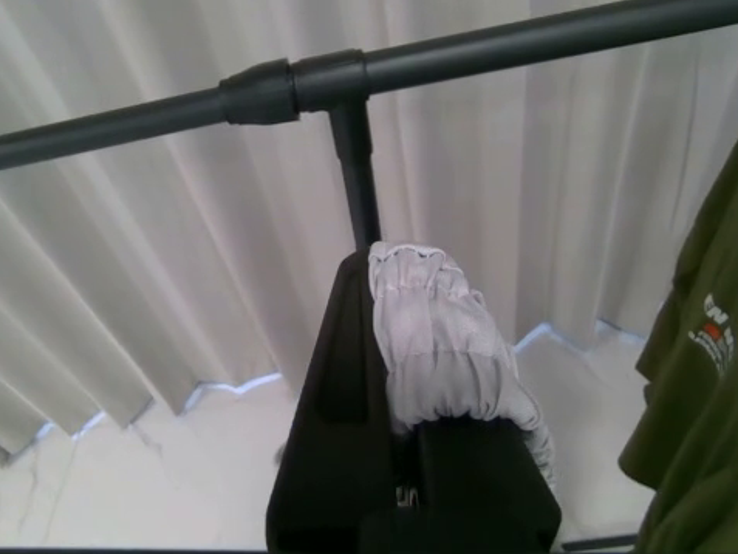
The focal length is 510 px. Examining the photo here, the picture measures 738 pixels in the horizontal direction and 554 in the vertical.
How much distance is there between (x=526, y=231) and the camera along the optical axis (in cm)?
122.1

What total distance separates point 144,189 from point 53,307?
430mm

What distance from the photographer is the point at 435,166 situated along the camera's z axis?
1.071 m

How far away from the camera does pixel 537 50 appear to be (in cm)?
25.8

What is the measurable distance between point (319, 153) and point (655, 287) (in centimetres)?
92.7

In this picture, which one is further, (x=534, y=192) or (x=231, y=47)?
(x=534, y=192)

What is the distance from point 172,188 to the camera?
1029 mm

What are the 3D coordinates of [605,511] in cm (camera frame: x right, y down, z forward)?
(52.9, 52.5, 114.8)

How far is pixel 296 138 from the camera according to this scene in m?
0.996

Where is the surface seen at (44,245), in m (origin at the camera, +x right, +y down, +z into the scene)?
(-0.698, -0.068, 1.037)

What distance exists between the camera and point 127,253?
3.746 ft

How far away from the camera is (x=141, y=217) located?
3.479 ft

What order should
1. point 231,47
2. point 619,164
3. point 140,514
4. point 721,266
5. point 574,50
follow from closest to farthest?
point 574,50 < point 721,266 < point 231,47 < point 619,164 < point 140,514

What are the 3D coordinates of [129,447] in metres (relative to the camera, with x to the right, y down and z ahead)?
(-0.699, 0.500, 1.421)

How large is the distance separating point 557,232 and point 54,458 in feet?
5.046

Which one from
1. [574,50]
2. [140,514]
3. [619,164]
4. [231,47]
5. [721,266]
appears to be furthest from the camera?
[140,514]

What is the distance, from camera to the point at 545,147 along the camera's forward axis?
107.5cm

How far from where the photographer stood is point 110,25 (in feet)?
2.565

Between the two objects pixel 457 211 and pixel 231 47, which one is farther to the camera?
pixel 457 211

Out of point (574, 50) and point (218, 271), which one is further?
point (218, 271)

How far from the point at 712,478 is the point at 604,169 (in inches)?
30.41

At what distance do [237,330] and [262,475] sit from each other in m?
0.391

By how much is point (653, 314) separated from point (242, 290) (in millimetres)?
1081
